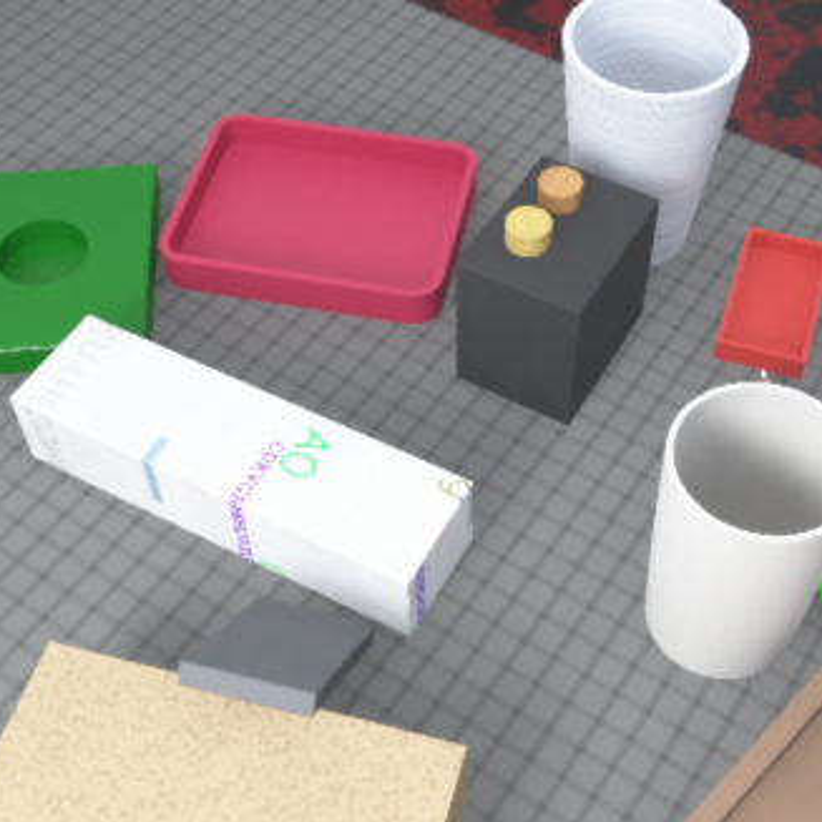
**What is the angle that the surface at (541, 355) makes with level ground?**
90°

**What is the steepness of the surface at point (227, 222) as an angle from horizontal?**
0°

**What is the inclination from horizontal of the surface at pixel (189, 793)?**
0°

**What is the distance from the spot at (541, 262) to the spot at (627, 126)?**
67 millimeters

